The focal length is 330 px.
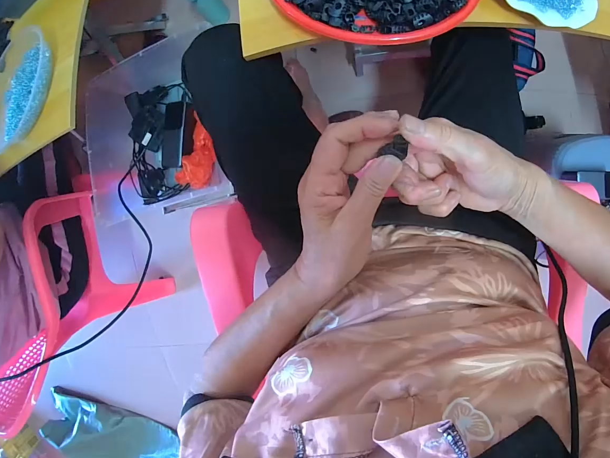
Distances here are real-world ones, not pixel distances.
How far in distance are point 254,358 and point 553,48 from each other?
42.70 inches

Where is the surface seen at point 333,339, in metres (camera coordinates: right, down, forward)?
(0.021, 0.089, 0.254)

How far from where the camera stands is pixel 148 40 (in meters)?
0.798

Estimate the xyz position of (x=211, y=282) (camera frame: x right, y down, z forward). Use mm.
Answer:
(-108, 59, 365)

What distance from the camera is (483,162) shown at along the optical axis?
189 mm

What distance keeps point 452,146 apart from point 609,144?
58.8cm

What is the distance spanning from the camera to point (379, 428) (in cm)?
15.7

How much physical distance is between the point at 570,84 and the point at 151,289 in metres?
1.379

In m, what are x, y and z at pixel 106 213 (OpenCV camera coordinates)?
(-0.383, -0.034, 0.547)

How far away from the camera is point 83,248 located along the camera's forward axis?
23.07 inches

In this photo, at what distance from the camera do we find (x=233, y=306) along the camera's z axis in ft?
1.207

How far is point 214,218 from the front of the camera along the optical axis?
0.351 m

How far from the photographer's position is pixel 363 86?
792mm

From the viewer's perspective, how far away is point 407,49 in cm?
69.2

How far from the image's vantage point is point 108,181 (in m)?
0.564

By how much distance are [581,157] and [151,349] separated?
1225mm

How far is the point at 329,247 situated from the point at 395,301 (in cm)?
7.8

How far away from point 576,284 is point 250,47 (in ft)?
1.654
